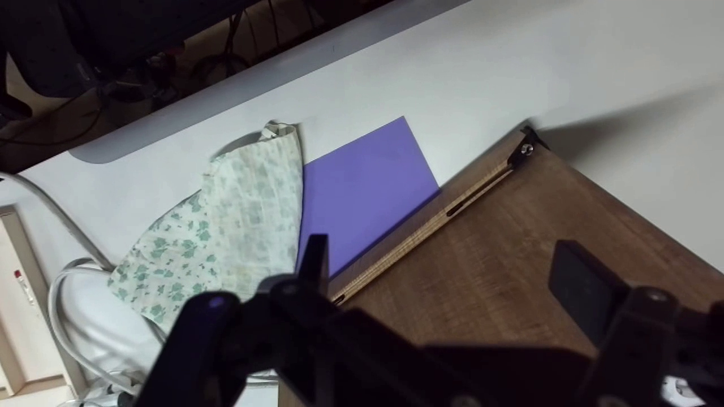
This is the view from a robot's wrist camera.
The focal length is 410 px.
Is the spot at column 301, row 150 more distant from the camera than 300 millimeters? Yep.
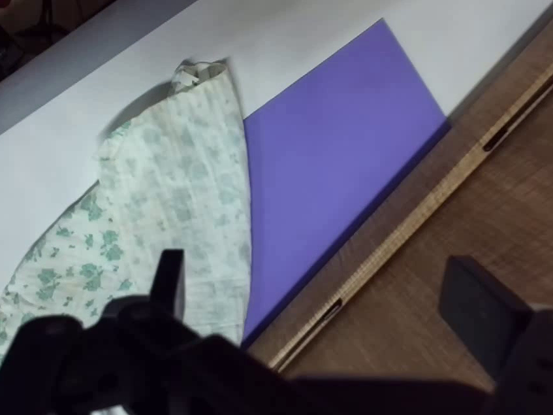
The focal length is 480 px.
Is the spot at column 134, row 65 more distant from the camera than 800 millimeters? Nope.
